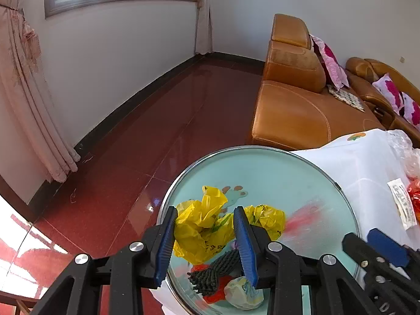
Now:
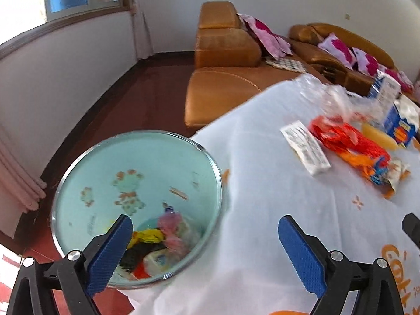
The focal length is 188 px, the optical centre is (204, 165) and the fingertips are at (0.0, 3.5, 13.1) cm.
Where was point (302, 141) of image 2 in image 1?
[404, 199]
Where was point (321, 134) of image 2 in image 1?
[413, 196]
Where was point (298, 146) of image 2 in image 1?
[402, 203]
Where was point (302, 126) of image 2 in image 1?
[402, 185]
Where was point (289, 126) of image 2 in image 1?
[393, 181]
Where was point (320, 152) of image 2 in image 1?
[412, 211]
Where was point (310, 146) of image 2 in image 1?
[408, 204]
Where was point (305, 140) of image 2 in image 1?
[406, 198]
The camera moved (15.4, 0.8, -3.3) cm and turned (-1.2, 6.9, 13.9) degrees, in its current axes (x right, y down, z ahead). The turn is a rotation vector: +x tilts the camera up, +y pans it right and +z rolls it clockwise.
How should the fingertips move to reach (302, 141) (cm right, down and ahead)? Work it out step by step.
In image 1: (404, 199)
Lens distortion: too large to triangulate
Depth ≈ 21.7 cm
Right of the camera ≈ 12.5 cm
Down from the camera ≈ -3.1 cm
From the fingertips = (right, down, depth) - fingertips = (12.5, -3.1, 21.7) - (0.0, 3.5, 13.1) = (12.5, -6.6, 8.6) cm
Is that point where the fingertips would close? no
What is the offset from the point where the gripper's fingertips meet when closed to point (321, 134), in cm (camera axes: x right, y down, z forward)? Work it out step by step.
In image 1: (413, 196)
Lens distortion: too large to triangulate
Depth ≈ 22.1 cm
Right of the camera ≈ 16.1 cm
Down from the camera ≈ -4.2 cm
From the fingertips = (right, down, depth) - fingertips = (16.1, -4.2, 22.1) - (0.0, 3.5, 13.1) = (16.1, -7.7, 9.0) cm
Is that point where the fingertips would close? no
